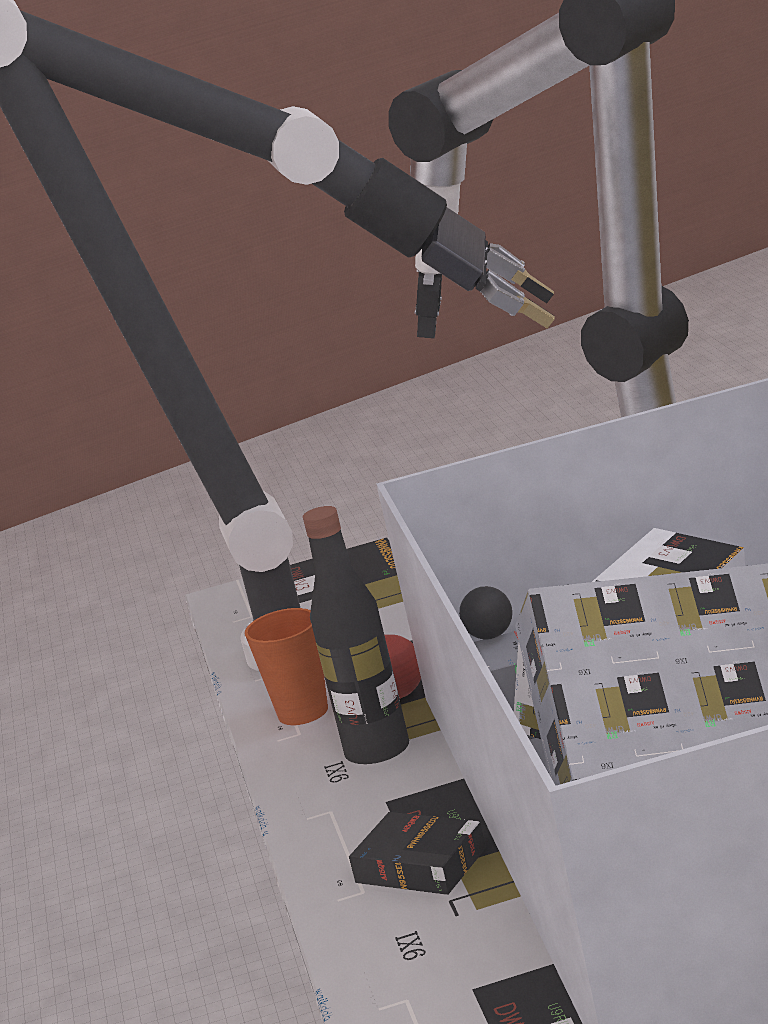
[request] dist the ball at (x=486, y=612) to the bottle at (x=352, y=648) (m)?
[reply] 0.12 metres
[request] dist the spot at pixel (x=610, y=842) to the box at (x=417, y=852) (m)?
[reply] 0.35 metres
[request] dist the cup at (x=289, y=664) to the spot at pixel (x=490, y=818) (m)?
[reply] 0.32 metres
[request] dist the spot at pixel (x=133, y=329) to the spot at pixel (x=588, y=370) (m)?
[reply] 3.31 metres
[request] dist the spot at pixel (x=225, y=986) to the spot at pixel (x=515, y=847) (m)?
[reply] 1.52 metres
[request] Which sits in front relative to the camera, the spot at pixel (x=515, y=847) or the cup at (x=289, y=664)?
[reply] The spot at pixel (x=515, y=847)
